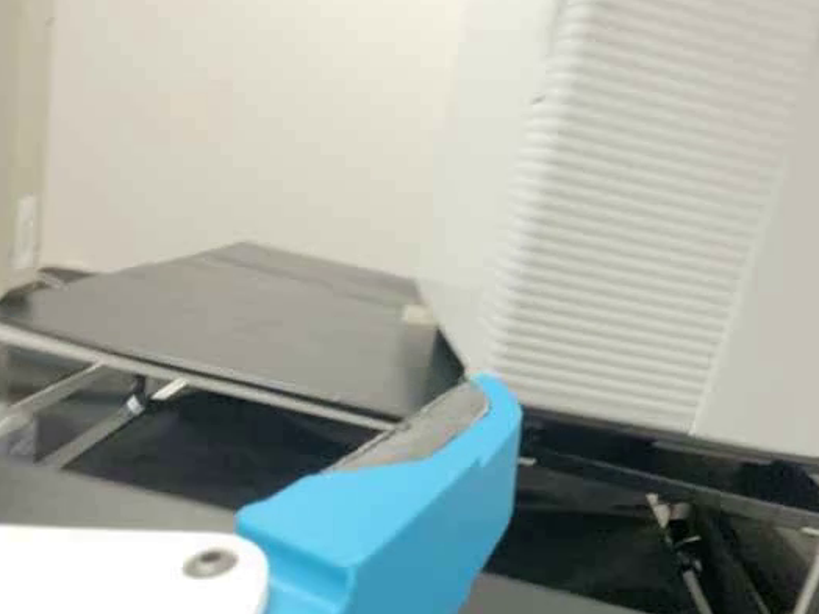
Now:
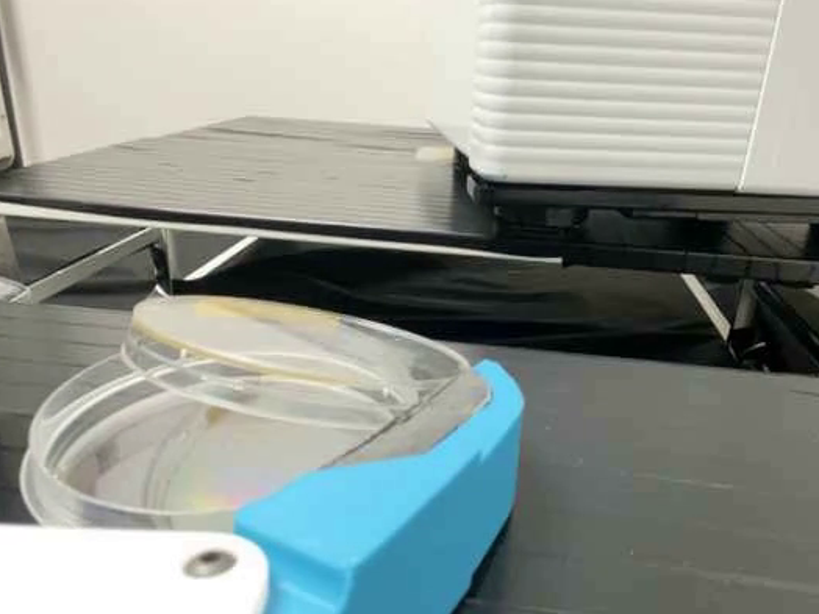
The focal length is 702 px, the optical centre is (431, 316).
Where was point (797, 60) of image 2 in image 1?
[746, 342]
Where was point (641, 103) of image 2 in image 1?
[618, 356]
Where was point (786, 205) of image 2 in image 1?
[728, 448]
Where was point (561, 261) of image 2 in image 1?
[535, 463]
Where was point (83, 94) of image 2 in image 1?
[86, 194]
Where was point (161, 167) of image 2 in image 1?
[171, 305]
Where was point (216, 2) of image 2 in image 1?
[232, 136]
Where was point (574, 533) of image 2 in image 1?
out of view
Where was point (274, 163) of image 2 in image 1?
[273, 310]
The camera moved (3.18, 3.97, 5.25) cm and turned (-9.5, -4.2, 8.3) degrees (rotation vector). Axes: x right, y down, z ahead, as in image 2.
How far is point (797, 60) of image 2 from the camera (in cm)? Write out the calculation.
In image 1: (746, 342)
Lens distortion: small
Without the rotation = (746, 342) rotated by (9.5, 4.2, -8.3) degrees = (807, 172)
Disparity in y = 172 - 60 = 112 px
Pixels from centre = 172 - 316 = -144 px
Depth = (focal length × move down - pixels from centre × move ahead) / disparity = (702 × 3.97 - (-144) × 5.25) / 112 = (2786.94 - (-756)) / 112 = 3542.94 / 112 = 31.6 cm
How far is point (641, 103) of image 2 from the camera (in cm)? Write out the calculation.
In image 1: (618, 356)
Lens distortion: small
Without the rotation = (618, 356) rotated by (9.5, 4.2, -8.3) degrees = (671, 207)
Disparity in y = 207 - 103 = 104 px
Pixels from centre = 207 - 316 = -109 px
Depth = (focal length × move down - pixels from centre × move ahead) / disparity = (702 × 3.97 - (-109) × 5.25) / 104 = (2786.94 - (-572.25)) / 104 = 3359.19 / 104 = 32.3 cm
